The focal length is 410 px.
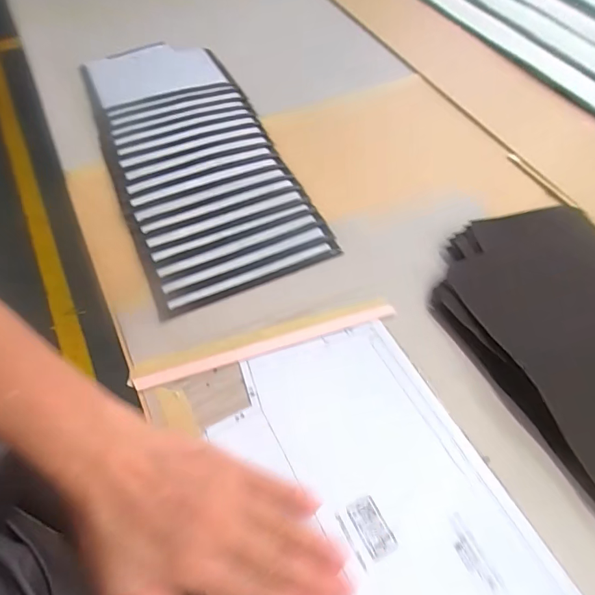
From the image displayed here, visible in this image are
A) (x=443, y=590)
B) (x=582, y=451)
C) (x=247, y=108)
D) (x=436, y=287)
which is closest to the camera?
(x=443, y=590)

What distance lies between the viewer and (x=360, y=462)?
0.950 feet

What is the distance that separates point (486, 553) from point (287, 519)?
5.06 inches

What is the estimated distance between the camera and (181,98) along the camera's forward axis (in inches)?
18.99

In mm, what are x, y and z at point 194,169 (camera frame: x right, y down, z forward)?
(-108, -134, 434)

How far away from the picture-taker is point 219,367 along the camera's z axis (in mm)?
324

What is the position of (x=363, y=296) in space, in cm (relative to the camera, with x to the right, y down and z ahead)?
(5.8, -0.1, 36.4)

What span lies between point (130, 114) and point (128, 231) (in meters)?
0.171

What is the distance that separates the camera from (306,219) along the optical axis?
40.7cm

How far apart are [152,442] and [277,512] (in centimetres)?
8.9

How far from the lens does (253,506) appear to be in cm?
25.7

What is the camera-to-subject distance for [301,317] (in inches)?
13.89

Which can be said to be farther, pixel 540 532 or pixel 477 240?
pixel 477 240

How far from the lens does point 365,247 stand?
0.390 m

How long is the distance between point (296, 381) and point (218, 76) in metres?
0.403

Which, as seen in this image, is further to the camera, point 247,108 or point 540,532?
point 247,108

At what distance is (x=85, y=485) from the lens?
0.762 ft

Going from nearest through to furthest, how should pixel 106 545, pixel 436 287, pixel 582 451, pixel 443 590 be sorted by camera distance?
1. pixel 106 545
2. pixel 443 590
3. pixel 582 451
4. pixel 436 287

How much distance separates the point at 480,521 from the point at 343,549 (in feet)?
0.306

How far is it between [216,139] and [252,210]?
4.13 inches

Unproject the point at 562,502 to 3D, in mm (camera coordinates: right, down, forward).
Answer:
(179, 138, 280)

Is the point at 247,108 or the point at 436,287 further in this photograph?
the point at 247,108

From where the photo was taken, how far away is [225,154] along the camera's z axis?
0.447 metres
